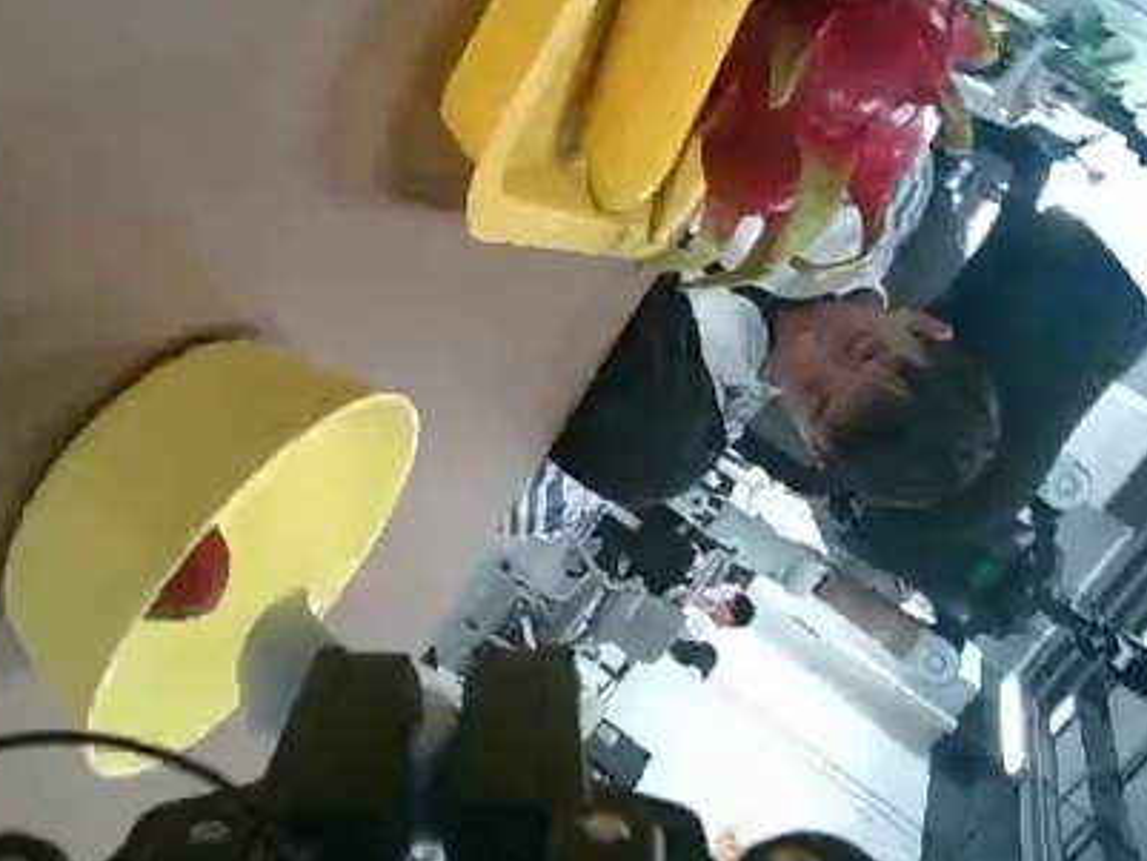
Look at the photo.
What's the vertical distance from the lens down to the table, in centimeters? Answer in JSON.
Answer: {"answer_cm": 14.2}
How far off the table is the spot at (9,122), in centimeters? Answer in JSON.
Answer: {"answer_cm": 0.0}
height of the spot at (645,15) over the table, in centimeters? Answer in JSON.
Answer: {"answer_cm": 2.1}
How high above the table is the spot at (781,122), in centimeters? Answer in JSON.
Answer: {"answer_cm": 6.5}
